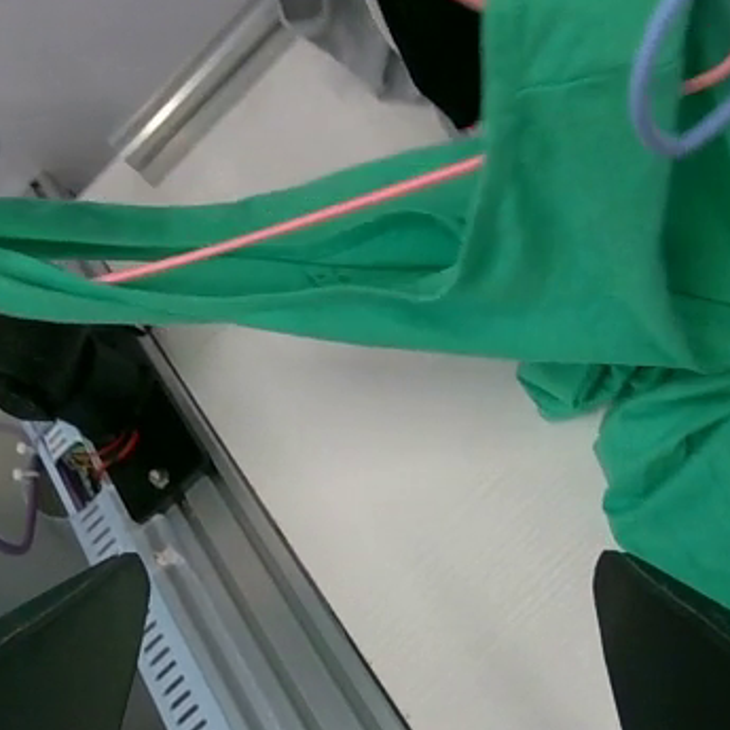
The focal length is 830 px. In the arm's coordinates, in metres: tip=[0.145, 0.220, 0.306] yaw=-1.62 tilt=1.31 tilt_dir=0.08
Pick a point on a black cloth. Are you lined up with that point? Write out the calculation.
Black cloth: pixel (436, 32)
Spot straight below the gripper: (635, 728)
Gap right in the picture ~ -0.037 m
Gap up in the picture ~ 0.331 m
Picture right, in the arm's axes = (cos(yaw), sin(yaw)) = (cos(-1.62), sin(-1.62)) = (-0.049, -0.999)
Picture up, in the arm's axes = (-sin(yaw), cos(yaw)) = (0.999, -0.049)
Move = gap right * picture right + gap up * picture up = -0.037 * (-0.049, -0.999) + 0.331 * (0.999, -0.049) = (0.332, 0.021) m
Goal = tip + move = (0.145, 0.220) + (0.332, 0.021) = (0.477, 0.241) m
Length of the move = sqrt(0.332**2 + 0.021**2) = 0.333 m
Lined up (within 0.02 m)? 0.333 >= 0.02, so no
